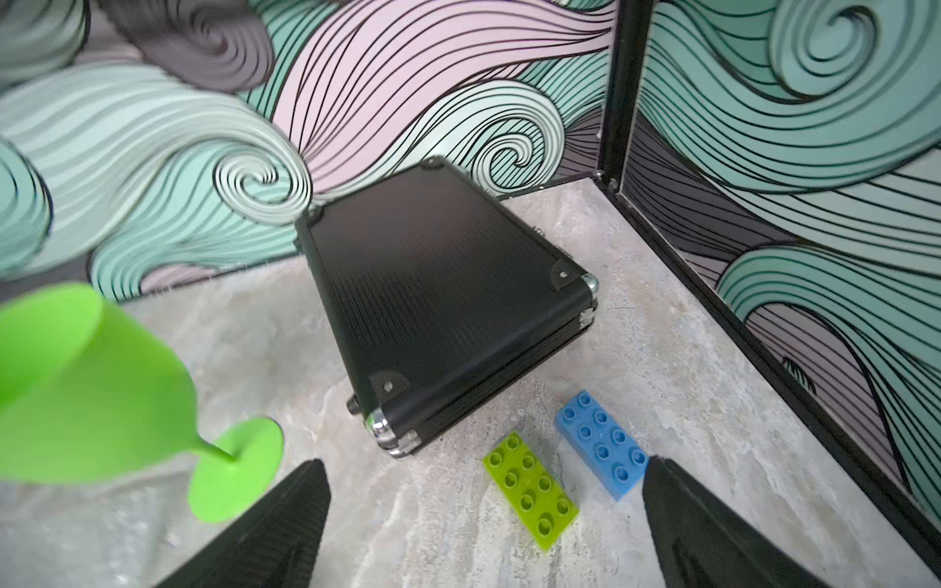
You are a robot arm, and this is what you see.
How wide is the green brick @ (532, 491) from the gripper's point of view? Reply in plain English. Approximately 3.3 cm.
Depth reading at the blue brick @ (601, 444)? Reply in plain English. I'd say 23.6 cm.
